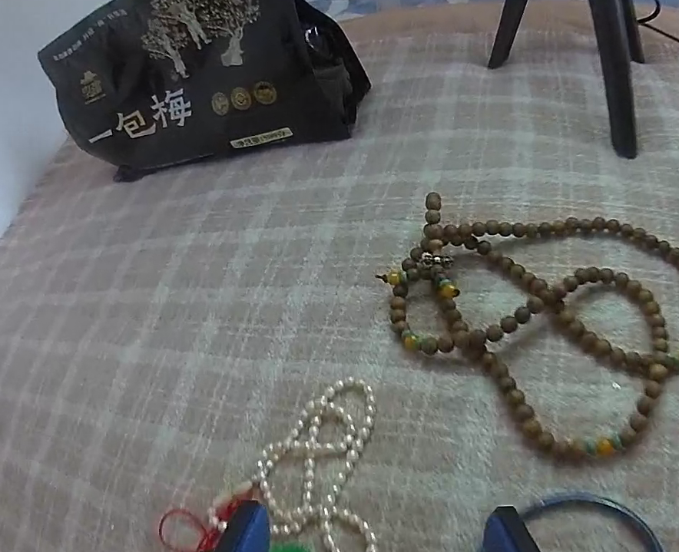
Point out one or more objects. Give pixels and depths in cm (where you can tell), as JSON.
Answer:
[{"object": "dark bangle", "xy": [642, 536]}, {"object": "black printed bag", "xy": [205, 60], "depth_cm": 28.6}, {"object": "red cord", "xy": [178, 530]}, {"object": "long brown bead necklace", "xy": [587, 342]}, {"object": "pearl necklace", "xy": [319, 459]}]

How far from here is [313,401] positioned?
18.1cm

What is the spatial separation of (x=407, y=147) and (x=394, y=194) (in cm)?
4.3

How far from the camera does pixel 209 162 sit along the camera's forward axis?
0.34m

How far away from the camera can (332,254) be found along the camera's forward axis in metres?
0.23

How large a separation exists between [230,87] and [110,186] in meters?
0.17

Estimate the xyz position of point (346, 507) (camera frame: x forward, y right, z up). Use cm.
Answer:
(15.4, 0.2, -8.2)

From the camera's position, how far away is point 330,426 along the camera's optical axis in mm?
177

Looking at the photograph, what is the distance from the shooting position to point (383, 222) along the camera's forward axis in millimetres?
237

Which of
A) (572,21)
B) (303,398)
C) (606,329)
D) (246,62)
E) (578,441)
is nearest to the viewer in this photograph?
(578,441)

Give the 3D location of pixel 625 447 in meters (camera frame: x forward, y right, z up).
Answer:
(0.131, 0.097, -0.053)

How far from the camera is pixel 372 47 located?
0.38 meters

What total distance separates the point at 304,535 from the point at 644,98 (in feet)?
1.04

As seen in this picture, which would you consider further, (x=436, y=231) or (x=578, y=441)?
(x=436, y=231)

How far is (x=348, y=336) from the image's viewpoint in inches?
7.91

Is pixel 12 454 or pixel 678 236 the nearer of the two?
pixel 678 236

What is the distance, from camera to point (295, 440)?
0.18 meters

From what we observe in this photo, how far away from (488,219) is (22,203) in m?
0.54
